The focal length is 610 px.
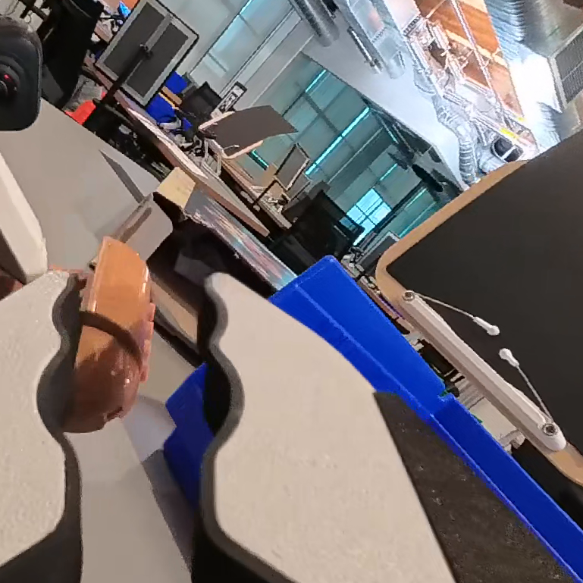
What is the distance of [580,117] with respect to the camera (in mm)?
5524

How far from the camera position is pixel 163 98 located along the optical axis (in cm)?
337.6

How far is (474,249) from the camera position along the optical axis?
0.760 meters

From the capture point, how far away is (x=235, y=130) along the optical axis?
3.333 meters

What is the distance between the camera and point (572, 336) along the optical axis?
69.0 centimetres

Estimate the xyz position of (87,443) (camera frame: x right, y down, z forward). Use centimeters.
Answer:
(-11.0, 8.1, 30.4)

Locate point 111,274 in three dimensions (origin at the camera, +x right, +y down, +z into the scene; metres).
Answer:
(-0.046, -0.004, 0.146)

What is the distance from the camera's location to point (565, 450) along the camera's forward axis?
64.1 cm

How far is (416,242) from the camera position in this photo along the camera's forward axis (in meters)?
0.781

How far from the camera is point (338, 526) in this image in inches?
2.98

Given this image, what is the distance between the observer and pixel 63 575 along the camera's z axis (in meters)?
0.070
